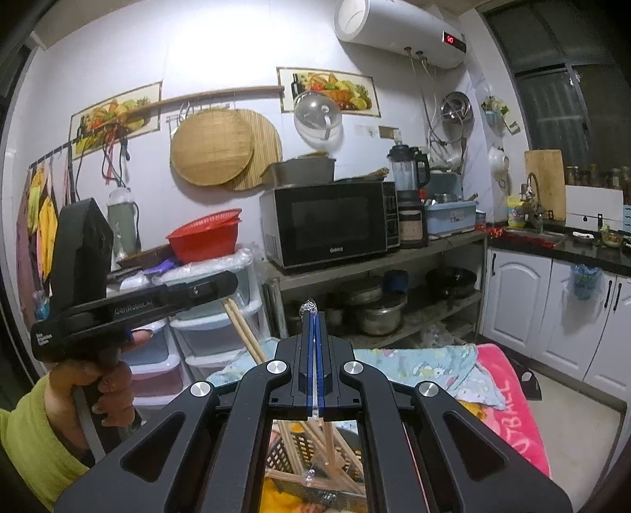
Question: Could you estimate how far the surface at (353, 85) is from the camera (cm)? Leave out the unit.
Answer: 111

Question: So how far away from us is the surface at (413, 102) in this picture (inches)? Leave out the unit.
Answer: 49

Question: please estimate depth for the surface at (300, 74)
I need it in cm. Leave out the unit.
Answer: 101

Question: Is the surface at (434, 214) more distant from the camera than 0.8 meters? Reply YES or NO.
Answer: YES.

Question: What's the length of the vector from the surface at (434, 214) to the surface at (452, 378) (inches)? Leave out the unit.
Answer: 31

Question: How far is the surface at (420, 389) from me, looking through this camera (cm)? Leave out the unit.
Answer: 6

